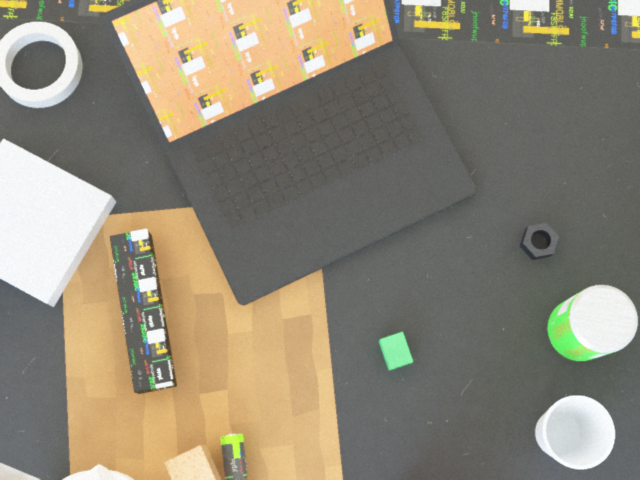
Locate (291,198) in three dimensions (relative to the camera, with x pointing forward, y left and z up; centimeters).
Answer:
(117.1, 3.5, 5.0)

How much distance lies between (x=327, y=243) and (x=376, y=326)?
115 millimetres

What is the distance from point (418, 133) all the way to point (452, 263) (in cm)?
16.6

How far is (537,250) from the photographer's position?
115.2 cm

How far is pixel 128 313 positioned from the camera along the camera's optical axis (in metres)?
1.117

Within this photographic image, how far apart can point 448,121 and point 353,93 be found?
0.124 m

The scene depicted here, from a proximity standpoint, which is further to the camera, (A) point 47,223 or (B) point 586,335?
(A) point 47,223

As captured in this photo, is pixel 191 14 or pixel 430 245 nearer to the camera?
pixel 191 14

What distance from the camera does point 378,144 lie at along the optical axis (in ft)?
3.895

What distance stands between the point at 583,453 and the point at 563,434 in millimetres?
42

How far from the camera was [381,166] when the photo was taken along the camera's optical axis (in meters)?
1.181

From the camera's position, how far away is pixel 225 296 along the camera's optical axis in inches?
45.61

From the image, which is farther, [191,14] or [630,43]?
[630,43]

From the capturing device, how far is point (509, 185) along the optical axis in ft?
3.904

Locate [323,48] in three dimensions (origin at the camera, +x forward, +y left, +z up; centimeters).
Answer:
(117.6, -0.4, 23.3)

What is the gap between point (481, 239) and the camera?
1175 mm

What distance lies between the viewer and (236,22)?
1109 millimetres
